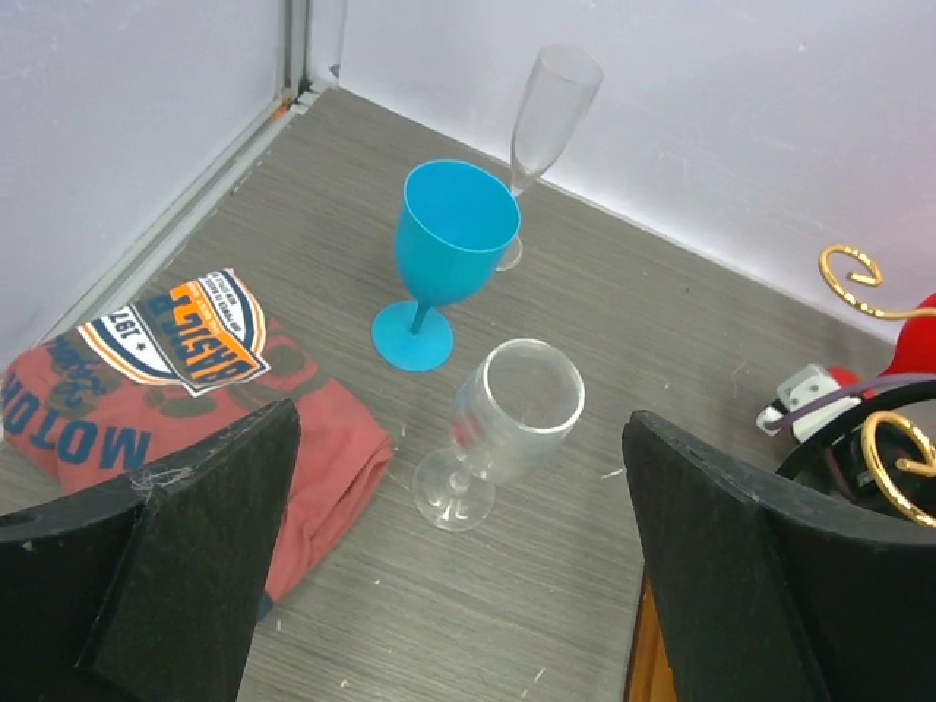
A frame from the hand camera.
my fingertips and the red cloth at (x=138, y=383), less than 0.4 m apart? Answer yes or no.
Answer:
yes
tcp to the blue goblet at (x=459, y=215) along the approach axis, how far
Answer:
10.8 in
